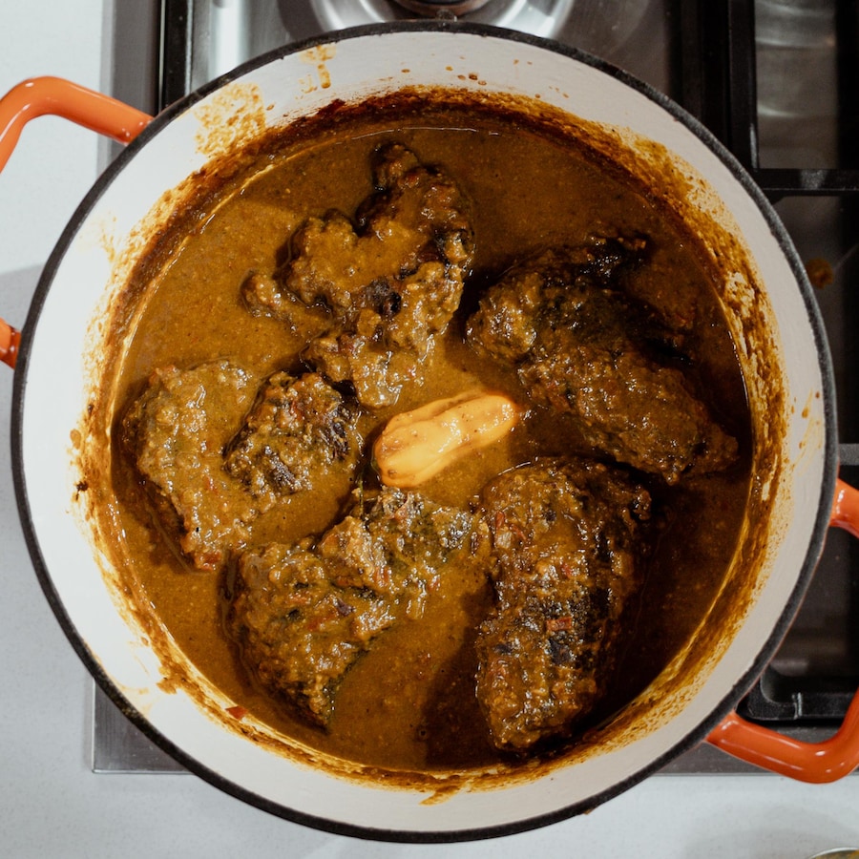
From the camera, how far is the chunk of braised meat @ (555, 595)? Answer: 516 mm
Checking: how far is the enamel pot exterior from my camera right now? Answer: 530 mm
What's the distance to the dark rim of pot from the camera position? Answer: 471 mm
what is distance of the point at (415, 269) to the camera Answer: 520 mm
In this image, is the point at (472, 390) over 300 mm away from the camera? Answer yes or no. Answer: Yes
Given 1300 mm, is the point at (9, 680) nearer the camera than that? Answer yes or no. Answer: Yes
